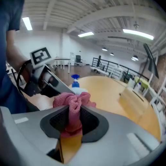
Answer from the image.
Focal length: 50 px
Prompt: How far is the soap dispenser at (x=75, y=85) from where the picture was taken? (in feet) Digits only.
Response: 0.5

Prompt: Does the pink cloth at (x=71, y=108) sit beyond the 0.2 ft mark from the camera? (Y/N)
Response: Y

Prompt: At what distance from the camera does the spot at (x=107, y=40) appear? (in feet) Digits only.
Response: 11.0

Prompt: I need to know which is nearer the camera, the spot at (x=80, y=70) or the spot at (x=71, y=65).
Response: spot at (x=80, y=70)

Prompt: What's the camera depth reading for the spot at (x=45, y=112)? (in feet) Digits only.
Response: 0.2

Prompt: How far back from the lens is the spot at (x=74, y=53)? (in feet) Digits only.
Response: 11.5

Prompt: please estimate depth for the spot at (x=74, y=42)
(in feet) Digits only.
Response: 9.9

